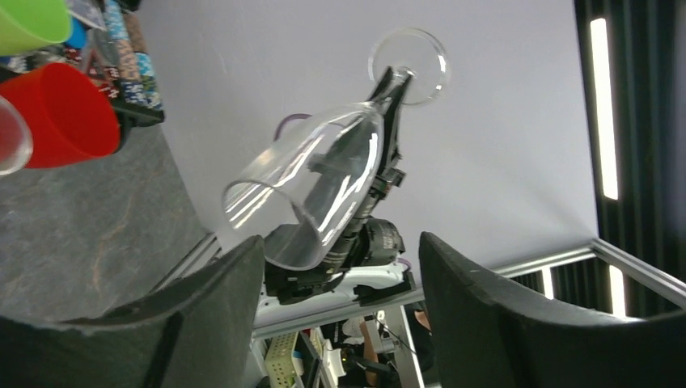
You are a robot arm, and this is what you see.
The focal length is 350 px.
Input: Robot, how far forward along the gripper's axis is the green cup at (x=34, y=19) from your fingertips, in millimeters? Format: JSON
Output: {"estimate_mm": 239}
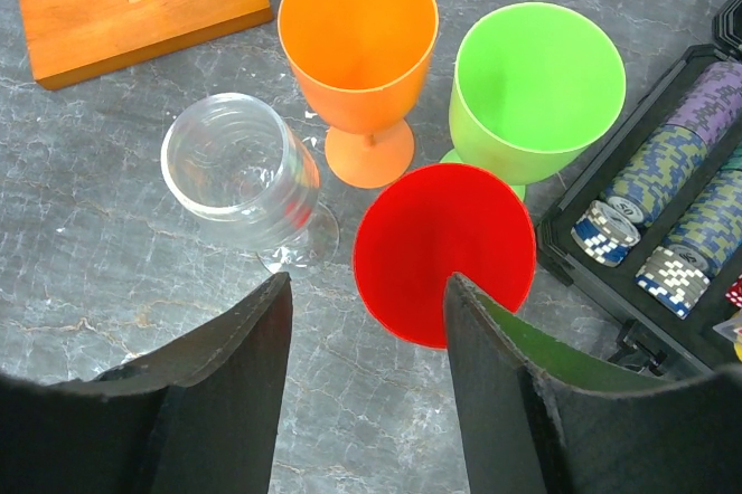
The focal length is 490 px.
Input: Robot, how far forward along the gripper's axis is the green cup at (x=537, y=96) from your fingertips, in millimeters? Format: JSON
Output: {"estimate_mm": 173}
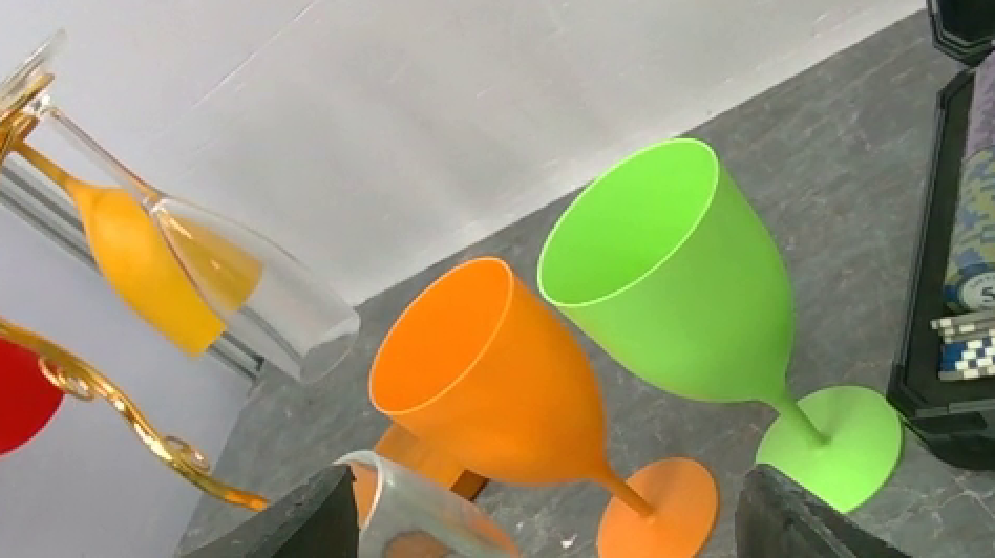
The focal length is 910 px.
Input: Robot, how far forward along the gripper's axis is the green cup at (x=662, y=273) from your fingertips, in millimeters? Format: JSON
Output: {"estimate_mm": 142}
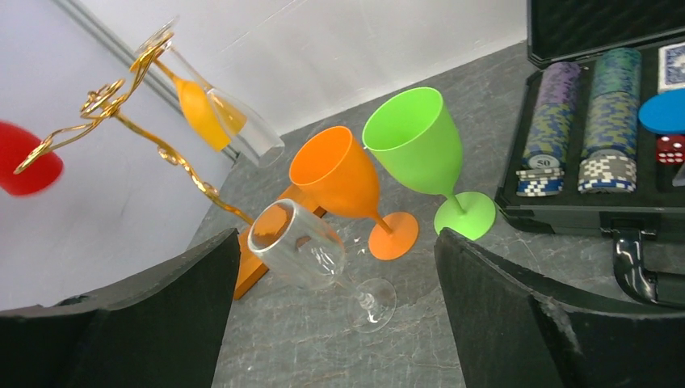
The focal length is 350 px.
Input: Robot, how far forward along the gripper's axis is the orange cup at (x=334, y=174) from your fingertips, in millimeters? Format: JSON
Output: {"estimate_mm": 150}
